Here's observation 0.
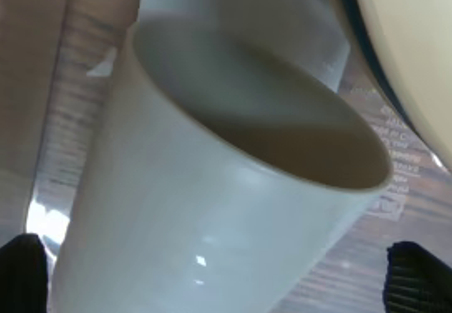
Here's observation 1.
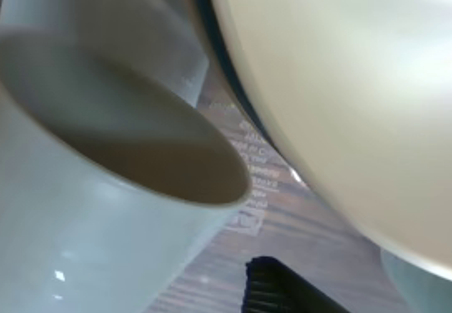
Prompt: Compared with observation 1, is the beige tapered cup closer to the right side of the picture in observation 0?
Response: yes

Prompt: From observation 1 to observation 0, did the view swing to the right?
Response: no

